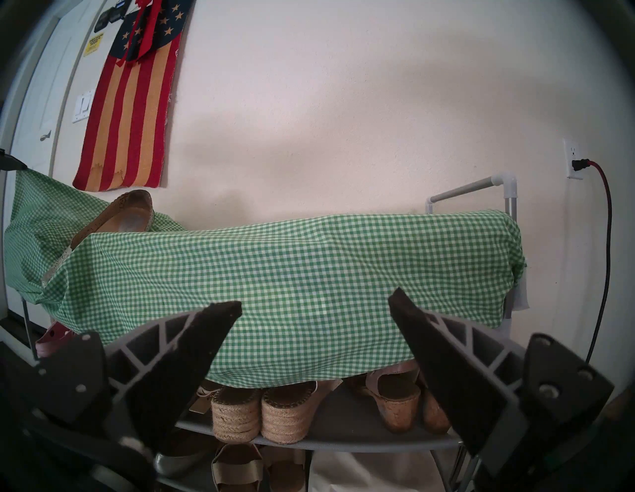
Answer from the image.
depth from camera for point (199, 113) About 24.0 inches from the camera.
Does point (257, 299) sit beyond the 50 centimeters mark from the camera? No.
